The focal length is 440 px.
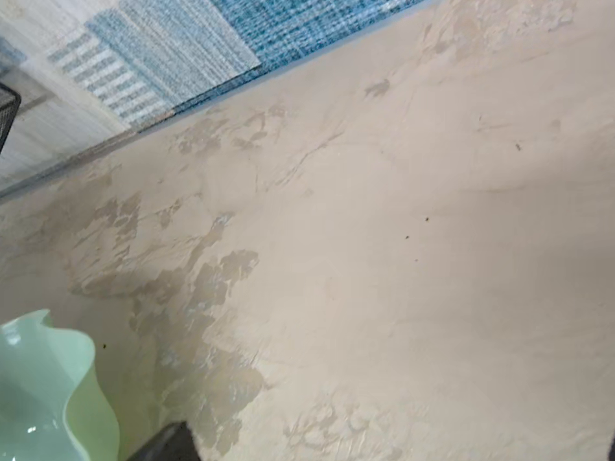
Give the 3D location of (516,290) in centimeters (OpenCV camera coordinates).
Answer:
(10.7, 2.9, 20.9)

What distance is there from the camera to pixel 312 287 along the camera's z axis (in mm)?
292

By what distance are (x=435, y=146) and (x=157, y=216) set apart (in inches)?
10.75

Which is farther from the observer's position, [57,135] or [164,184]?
[57,135]

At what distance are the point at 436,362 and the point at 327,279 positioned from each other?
92 mm

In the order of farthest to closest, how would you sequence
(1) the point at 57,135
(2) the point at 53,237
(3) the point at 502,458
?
(1) the point at 57,135
(2) the point at 53,237
(3) the point at 502,458

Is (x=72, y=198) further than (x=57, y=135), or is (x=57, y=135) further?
(x=57, y=135)

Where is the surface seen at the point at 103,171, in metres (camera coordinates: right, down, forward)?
(-0.221, -0.064, 0.555)

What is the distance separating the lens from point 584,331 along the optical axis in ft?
0.59

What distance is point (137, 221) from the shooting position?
461mm

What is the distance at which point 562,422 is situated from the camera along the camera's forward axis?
6.88 inches

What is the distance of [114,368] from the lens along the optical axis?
0.38 meters

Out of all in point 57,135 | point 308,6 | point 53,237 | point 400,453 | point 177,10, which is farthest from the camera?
point 57,135

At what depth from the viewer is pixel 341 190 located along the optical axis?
12.37 inches

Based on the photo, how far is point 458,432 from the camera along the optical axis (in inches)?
7.89

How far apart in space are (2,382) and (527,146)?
1.310ft

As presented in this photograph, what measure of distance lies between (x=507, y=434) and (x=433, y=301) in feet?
0.23

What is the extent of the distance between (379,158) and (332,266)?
79mm

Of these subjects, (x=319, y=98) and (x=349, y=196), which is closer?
(x=349, y=196)

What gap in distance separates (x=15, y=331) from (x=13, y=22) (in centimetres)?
29.7

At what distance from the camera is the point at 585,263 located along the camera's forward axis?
192mm

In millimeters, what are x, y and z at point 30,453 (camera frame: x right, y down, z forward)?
(-193, 150, 379)

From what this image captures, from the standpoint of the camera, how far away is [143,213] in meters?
0.46
